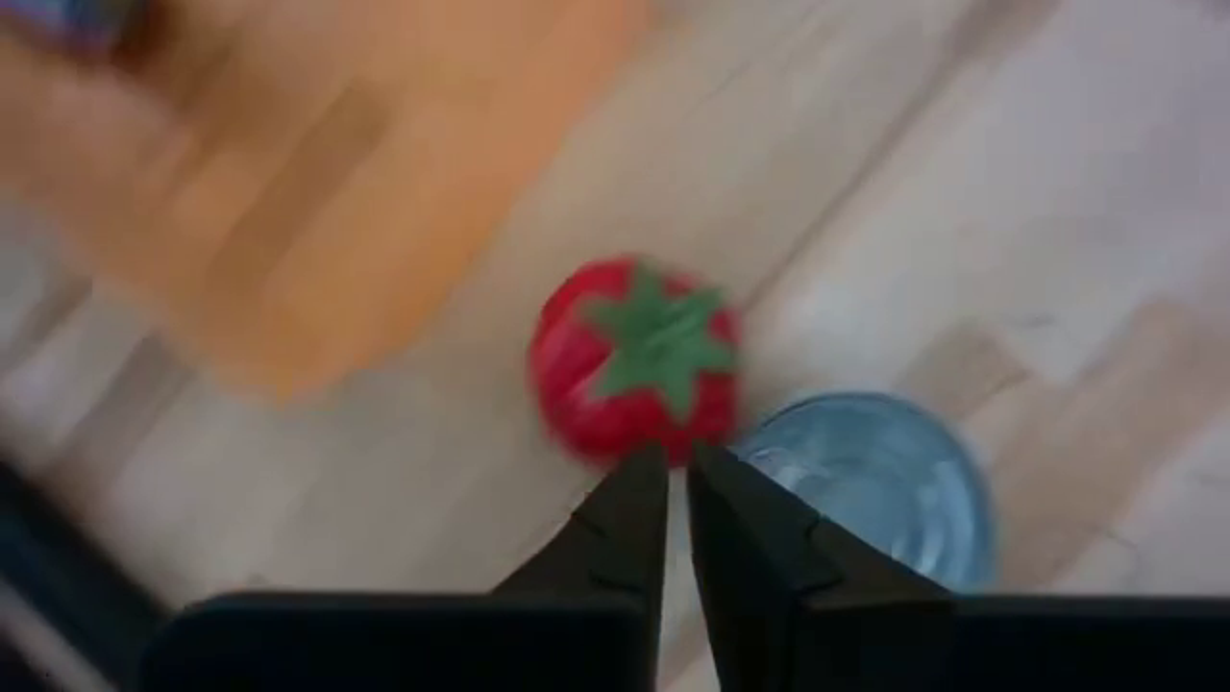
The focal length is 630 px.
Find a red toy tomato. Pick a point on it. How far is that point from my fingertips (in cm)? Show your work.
Where the fingertips would meet: pixel (678, 460), depth ~ 11.0 cm
Red toy tomato: pixel (635, 343), depth ~ 16.5 cm
Ahead = object depth - fingertip depth = 16.5 - 11.0 = 5.5 cm
Right of the fingertips ~ -0.6 cm
Down from the fingertips ~ -2.1 cm
Straight-line distance = sqrt(ahead**2 + right**2 + down**2) = sqrt(5.5**2 + (-0.6)**2 + (-2.1)**2) = 5.9 cm
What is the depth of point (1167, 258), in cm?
21.0
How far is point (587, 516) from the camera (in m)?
0.075
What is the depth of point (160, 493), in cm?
23.9
